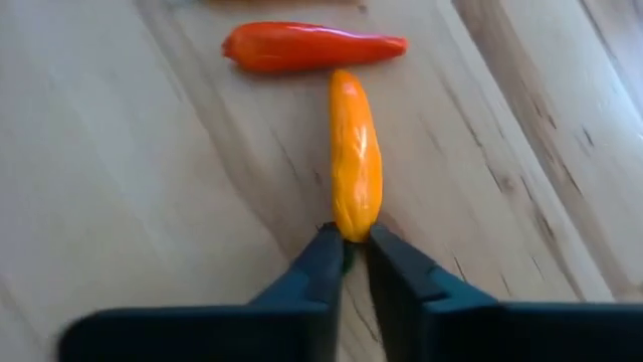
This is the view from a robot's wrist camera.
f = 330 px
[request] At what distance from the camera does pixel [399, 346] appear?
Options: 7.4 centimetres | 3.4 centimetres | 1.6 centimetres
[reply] 7.4 centimetres
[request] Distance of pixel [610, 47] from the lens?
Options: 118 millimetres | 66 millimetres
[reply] 118 millimetres
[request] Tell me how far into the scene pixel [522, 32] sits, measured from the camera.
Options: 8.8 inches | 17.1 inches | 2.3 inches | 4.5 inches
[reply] 4.5 inches
